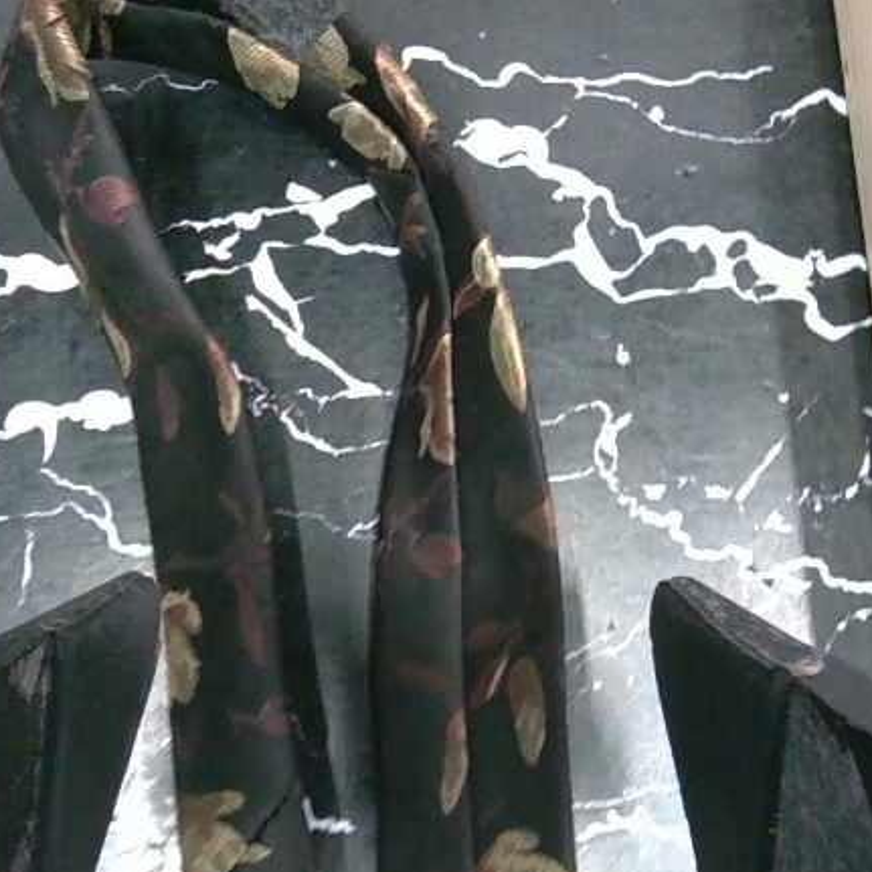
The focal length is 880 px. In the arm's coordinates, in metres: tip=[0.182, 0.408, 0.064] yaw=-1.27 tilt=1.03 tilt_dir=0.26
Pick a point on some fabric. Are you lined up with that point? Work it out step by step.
Fabric: pixel (466, 662)
Where the gripper would land if lowered straight down: (397, 601)
Offset right in the picture ~ 0.014 m
Offset up in the picture ~ -0.012 m
Picture right, in the arm's axes = (cos(yaw), sin(yaw)) = (cos(-1.27), sin(-1.27)) = (0.296, -0.955)
Picture up, in the arm's axes = (-sin(yaw), cos(yaw)) = (0.955, 0.296)
Move = offset right * picture right + offset up * picture up = 0.014 * (0.296, -0.955) + (-0.012) * (0.955, 0.296) = (-0.007, -0.017) m
Goal = tip + move = (0.182, 0.408) + (-0.007, -0.017) = (0.175, 0.391) m
Length of the move = sqrt((-0.007)**2 + (-0.017)**2) = 0.018 m
Lined up (within 0.02 m)? 0.018 < 0.02, so yes
